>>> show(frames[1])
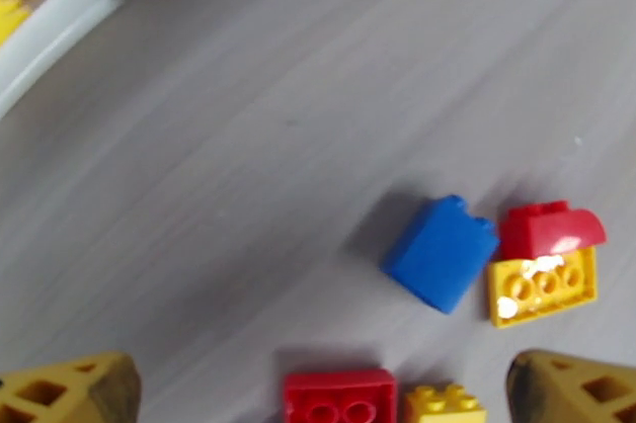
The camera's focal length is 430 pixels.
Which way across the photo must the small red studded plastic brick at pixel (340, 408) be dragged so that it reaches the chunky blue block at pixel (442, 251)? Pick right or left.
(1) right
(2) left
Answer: 1
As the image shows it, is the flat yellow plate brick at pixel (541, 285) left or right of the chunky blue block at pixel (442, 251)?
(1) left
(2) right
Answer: 2
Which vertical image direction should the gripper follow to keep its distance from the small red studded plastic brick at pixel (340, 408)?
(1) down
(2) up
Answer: 2
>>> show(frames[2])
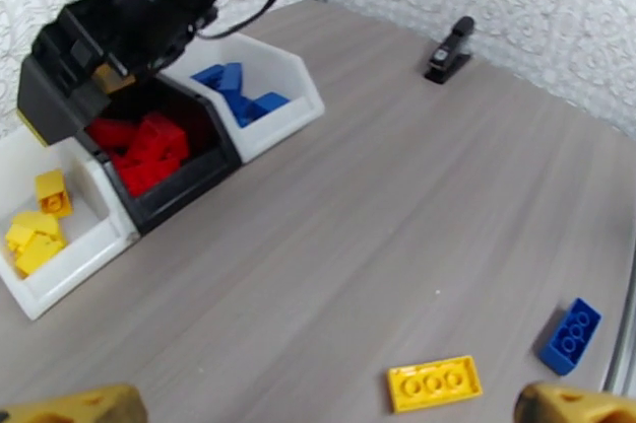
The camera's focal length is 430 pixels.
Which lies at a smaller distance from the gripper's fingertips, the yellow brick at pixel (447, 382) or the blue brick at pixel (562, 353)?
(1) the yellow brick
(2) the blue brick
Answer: 1
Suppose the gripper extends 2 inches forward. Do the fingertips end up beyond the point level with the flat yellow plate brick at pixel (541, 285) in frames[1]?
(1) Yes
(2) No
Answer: 2
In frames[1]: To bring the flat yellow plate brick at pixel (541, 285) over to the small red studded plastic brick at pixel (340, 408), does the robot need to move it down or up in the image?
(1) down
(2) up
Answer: 1
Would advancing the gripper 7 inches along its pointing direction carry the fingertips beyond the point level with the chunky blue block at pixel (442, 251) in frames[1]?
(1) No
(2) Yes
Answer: 2
